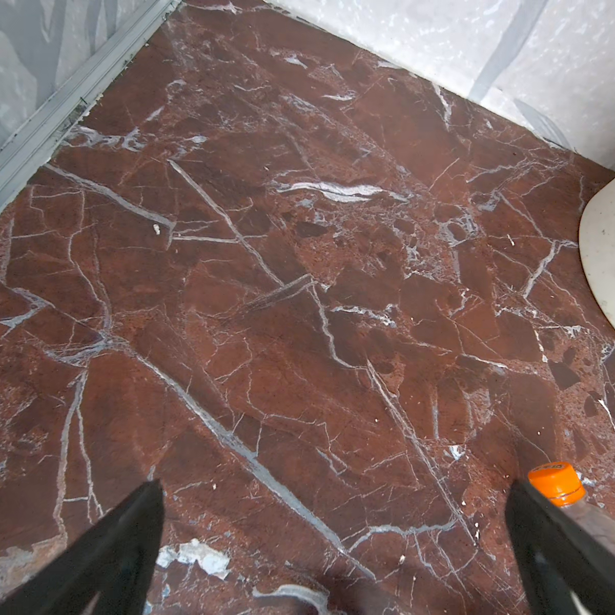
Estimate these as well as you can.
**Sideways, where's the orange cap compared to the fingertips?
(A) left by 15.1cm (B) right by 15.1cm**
(B) right by 15.1cm

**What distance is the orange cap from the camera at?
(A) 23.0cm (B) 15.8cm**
(A) 23.0cm

